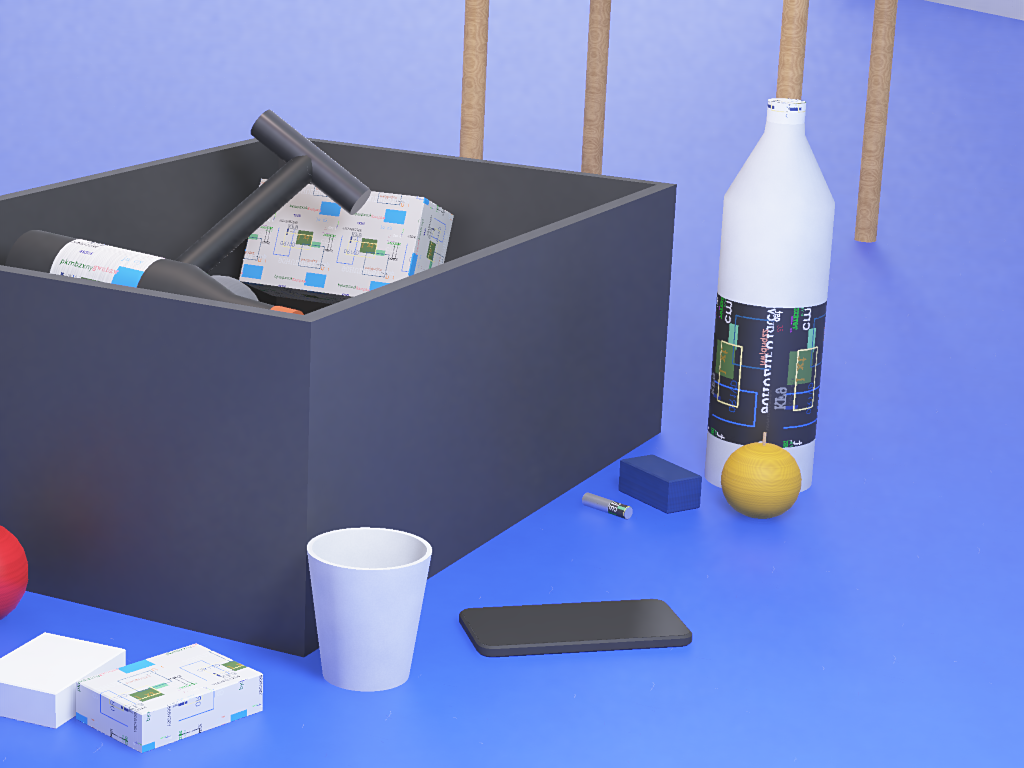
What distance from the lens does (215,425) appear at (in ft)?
4.56

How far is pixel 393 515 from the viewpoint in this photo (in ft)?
4.86

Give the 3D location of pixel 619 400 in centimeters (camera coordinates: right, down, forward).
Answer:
(8.9, 1.4, 182.2)

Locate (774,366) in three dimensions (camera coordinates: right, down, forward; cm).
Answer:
(20.7, -1.4, 173.4)

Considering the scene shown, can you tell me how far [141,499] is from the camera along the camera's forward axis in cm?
142.8

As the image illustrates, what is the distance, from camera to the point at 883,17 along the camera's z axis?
106.63 inches

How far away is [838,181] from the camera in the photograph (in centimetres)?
321.1

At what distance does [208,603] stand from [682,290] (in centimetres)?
114.3

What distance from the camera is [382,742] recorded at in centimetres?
128.1

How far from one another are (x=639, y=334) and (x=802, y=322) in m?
0.16

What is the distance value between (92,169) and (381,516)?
5.547 feet

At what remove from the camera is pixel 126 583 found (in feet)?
4.75

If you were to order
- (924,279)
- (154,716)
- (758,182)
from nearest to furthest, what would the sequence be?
(154,716)
(758,182)
(924,279)

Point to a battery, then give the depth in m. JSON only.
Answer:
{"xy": [607, 505], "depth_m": 1.696}

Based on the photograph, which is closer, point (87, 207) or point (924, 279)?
point (87, 207)

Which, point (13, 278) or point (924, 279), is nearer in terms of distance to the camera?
point (13, 278)

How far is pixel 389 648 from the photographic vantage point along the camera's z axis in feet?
4.41

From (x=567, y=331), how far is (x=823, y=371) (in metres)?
0.52
